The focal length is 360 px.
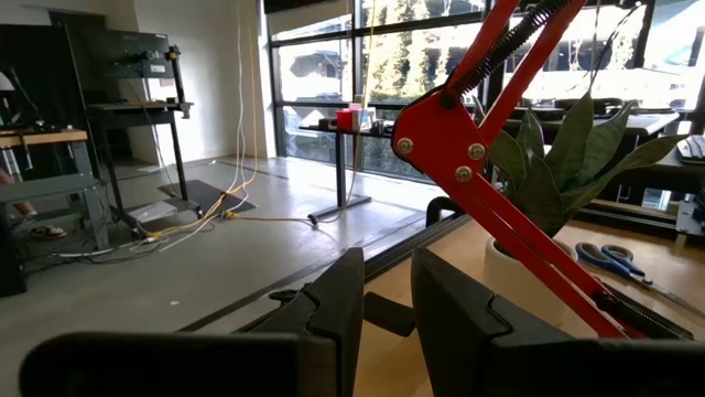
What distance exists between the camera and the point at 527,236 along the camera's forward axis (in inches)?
8.83

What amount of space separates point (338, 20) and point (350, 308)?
14.371 feet

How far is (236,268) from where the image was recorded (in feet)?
7.148

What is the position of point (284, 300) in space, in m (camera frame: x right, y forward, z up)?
(-0.083, 0.414, -0.114)

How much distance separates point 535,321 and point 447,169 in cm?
15.9

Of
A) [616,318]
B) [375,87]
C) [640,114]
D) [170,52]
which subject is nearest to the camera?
[616,318]

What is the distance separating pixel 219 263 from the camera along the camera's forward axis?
2242mm

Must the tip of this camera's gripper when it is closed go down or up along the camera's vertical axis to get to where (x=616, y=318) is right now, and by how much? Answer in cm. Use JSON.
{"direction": "down", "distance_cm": 4.6}

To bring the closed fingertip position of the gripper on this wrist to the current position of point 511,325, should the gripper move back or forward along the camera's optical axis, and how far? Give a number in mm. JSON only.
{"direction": "back", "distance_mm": 49}

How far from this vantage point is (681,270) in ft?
1.631

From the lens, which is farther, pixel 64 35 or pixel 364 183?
pixel 364 183

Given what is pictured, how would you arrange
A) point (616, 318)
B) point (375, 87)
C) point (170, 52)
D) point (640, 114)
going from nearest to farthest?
point (616, 318) < point (640, 114) < point (170, 52) < point (375, 87)

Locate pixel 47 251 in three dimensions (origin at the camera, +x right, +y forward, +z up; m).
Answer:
(-2.030, 2.324, -0.327)

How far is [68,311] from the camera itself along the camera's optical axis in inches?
69.71

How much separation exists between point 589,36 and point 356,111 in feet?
5.147

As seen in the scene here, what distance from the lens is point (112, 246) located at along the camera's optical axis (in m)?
2.479

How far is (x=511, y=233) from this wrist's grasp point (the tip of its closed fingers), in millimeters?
147

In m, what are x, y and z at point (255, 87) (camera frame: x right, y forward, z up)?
(-1.318, 4.645, 1.497)

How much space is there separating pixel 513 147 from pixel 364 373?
257 mm

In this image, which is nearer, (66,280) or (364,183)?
(66,280)

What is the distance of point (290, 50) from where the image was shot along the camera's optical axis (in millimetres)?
4448

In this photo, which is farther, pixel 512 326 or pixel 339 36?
pixel 339 36

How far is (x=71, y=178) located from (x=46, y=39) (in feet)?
2.784

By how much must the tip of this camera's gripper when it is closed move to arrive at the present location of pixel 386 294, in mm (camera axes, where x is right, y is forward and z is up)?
(28, 340, -97)

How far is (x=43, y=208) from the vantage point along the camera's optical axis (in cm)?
260.8

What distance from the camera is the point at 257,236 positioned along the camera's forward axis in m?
2.630

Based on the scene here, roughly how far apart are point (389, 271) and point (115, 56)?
300.1 cm
